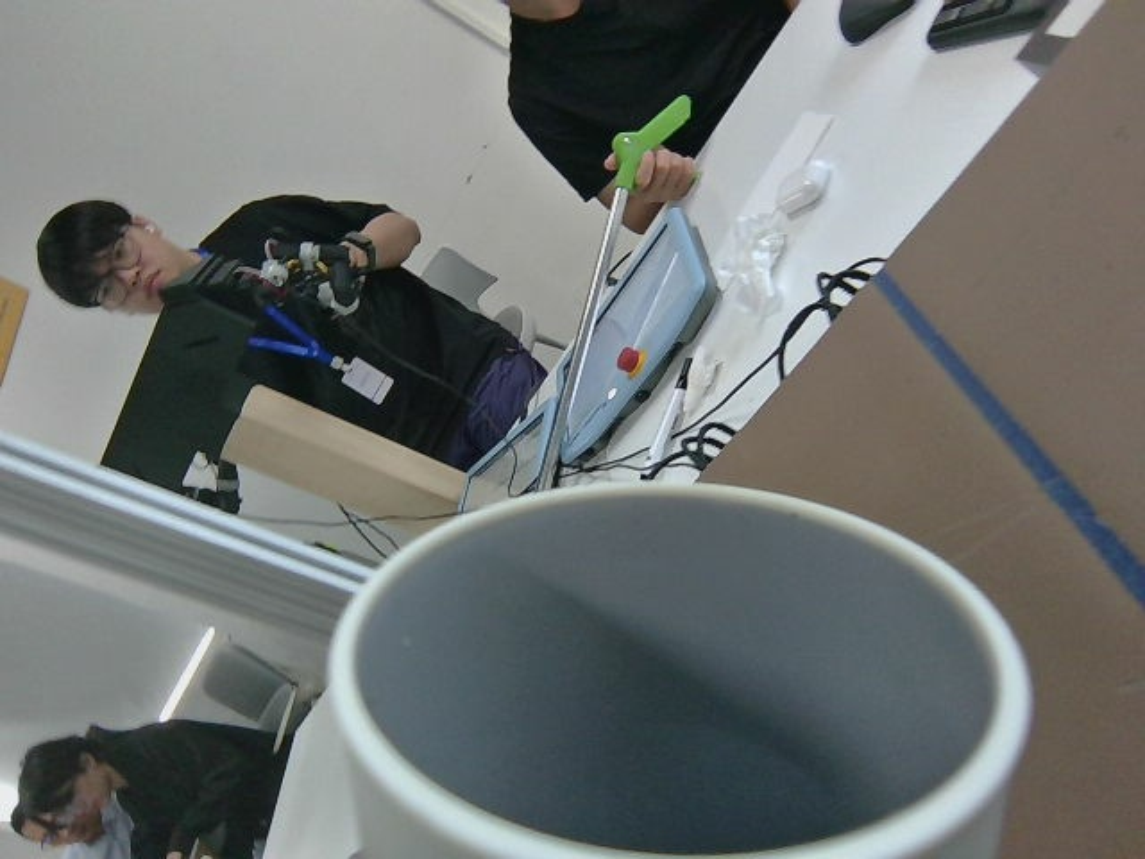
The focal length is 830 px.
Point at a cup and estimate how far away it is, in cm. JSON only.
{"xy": [646, 671], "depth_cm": 16.0}
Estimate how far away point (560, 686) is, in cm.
15.3
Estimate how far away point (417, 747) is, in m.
0.13
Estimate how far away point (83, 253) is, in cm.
145.2
